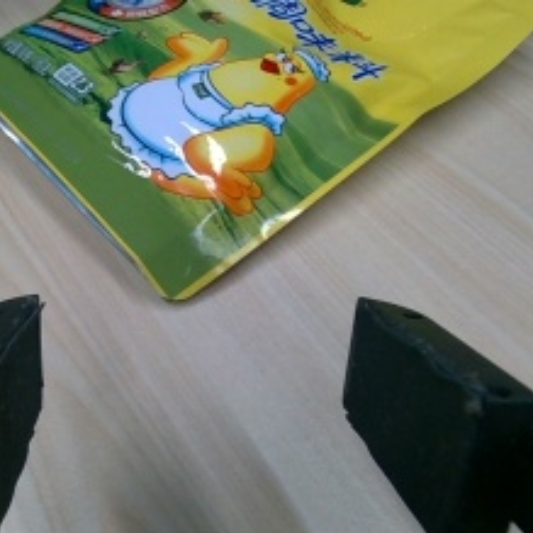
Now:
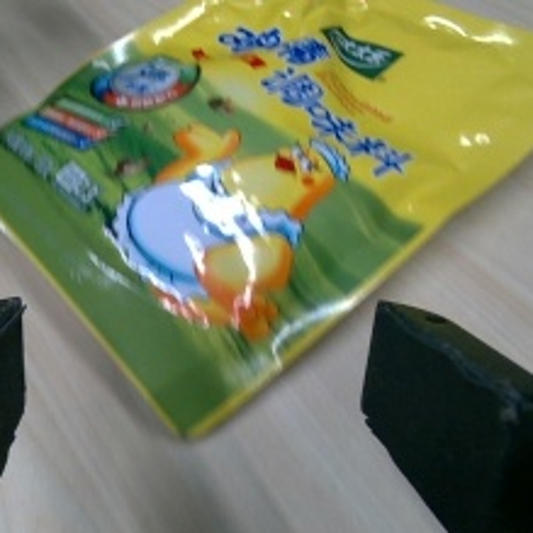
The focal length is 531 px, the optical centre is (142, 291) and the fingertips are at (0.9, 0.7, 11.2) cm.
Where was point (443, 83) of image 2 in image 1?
[419, 8]
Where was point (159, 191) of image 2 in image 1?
[152, 85]
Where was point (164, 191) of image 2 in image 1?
[157, 85]
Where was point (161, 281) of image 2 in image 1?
[152, 161]
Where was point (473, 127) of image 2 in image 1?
[445, 45]
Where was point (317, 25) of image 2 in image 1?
out of view
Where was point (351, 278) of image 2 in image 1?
[329, 167]
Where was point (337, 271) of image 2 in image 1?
[316, 160]
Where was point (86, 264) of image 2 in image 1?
[80, 148]
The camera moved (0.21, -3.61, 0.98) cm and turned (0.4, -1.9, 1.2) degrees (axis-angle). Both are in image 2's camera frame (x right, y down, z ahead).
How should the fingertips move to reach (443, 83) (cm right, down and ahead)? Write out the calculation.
Match in image 1: (419, 8)
Lens distortion: small
Without the rotation = (419, 8) rotated by (-0.4, 1.9, -1.2) degrees = (435, 2)
Parallax in y = 2 - 83 = -81 px
Pixels from centre = 2 - 291 = -289 px
Depth = (focal length × move down - pixels from centre × move ahead) / parallax = (531 × (-3.61) - (-289) × 0.98) / (-81) = (-1916.91 - (-283.22)) / (-81) = -1633.69 / (-81) = 20.2 cm
Right of the camera ≈ 11.6 cm
Down from the camera ≈ -8.0 cm
From the fingertips = (right, down, depth) - fingertips = (11.6, -8.0, 20.2) - (0.9, 0.7, 11.2) = (10.7, -8.7, 9.0) cm
If I closed now, would that point be between the fingertips? no
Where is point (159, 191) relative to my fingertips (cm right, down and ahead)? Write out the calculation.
Match in image 1: (152, 85)
Lens distortion: small
Without the rotation = (152, 85) rotated by (-0.4, 1.9, -1.2) degrees = (165, 89)
Parallax in y = 89 - 191 = -102 px
Pixels from centre = 89 - 291 = -202 px
Depth = (focal length × move down - pixels from centre × move ahead) / parallax = (531 × (-3.61) - (-202) × 0.98) / (-102) = (-1916.91 - (-197.96)) / (-102) = -1718.95 / (-102) = 16.9 cm
Right of the camera = (x - centre x) × depth / focal length = (159 - 142) × 16.9 / 531 = 0.5 cm
Down from the camera = (y - centre y) × depth / focal length = (191 - 291) × 16.9 / 531 = -3.2 cm
From the fingertips = (right, down, depth) - fingertips = (0.5, -3.2, 16.9) - (0.9, 0.7, 11.2) = (-0.4, -3.9, 5.7) cm
If I closed now, would that point be between the fingertips? no
